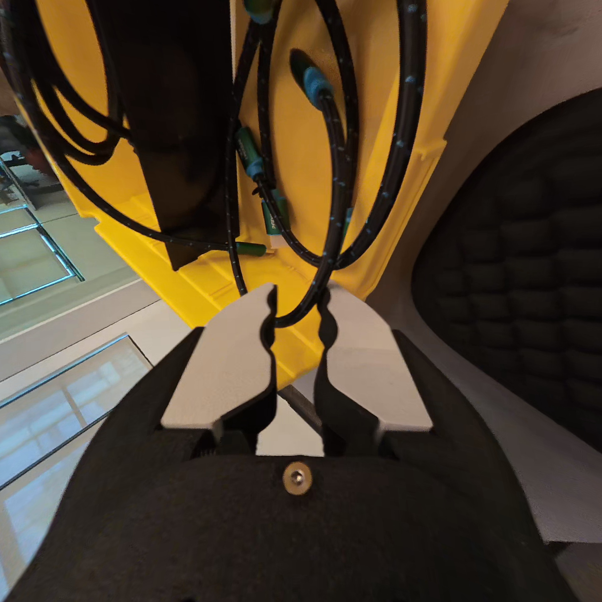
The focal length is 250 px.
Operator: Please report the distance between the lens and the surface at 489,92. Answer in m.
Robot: 0.100
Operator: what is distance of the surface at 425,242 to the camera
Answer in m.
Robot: 0.140
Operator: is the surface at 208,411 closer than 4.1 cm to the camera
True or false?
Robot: false
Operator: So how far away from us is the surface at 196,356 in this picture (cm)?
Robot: 8.1
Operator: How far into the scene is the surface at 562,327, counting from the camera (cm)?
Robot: 10.7
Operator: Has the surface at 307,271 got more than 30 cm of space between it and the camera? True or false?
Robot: false
